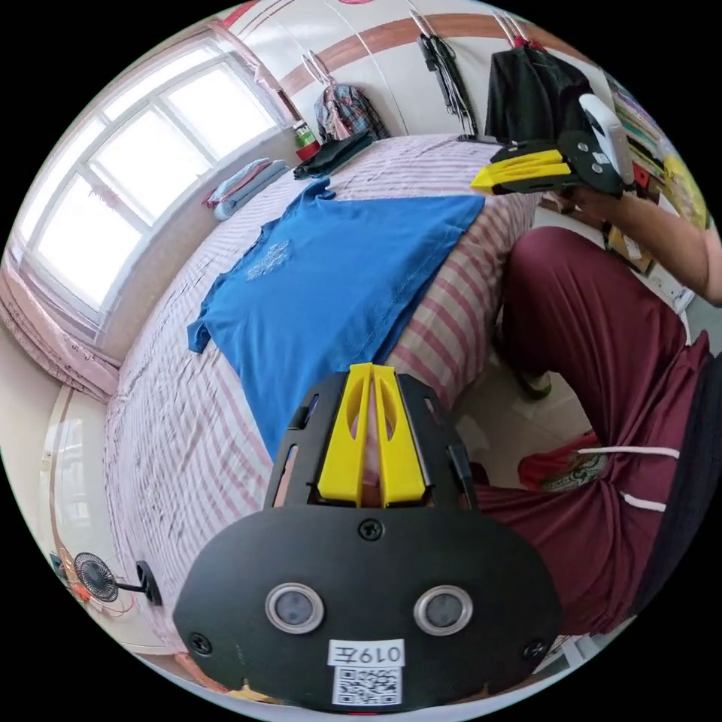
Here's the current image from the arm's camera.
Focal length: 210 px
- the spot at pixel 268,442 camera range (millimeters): 346
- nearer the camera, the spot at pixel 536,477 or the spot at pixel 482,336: spot at pixel 482,336
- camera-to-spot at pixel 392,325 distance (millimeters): 332
